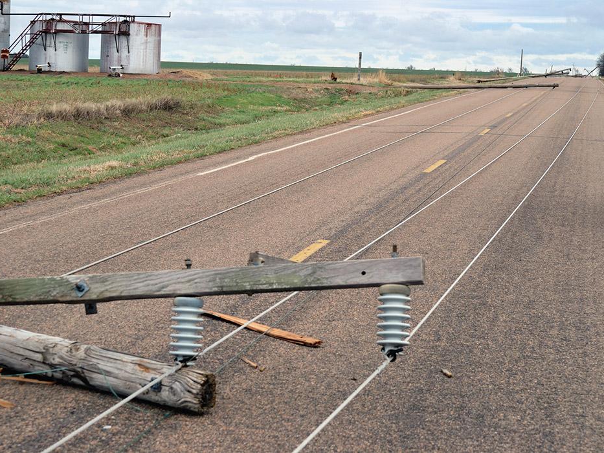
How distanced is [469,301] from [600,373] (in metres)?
1.69

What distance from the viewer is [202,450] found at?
3.98m

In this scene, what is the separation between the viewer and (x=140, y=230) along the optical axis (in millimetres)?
9505

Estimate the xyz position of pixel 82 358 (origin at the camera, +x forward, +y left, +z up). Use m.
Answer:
(4.52, 1.39, -0.83)

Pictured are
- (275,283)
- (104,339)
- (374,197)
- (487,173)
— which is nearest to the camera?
(275,283)

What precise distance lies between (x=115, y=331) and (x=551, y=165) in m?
12.3

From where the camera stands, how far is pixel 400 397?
4.73 meters

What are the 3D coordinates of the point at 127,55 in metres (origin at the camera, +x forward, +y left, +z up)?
(55.23, 13.52, 13.25)

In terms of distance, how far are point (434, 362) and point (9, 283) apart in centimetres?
305

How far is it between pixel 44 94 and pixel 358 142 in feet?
66.1

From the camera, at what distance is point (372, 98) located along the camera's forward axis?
136 feet

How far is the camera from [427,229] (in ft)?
31.6

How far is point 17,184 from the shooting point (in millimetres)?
13066

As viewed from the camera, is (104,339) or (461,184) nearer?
(104,339)

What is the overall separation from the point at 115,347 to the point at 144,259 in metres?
2.66

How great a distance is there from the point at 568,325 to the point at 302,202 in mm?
5832

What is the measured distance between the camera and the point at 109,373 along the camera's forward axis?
14.5ft

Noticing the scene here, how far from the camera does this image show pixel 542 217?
10529 millimetres

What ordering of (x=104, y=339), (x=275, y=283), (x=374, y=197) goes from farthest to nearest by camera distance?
1. (x=374, y=197)
2. (x=104, y=339)
3. (x=275, y=283)

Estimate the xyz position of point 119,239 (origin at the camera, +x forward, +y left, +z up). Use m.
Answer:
(8.96, 2.29, -0.17)

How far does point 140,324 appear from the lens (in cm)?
596

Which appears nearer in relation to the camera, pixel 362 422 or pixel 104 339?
pixel 362 422

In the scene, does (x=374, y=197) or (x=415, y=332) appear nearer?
(x=415, y=332)
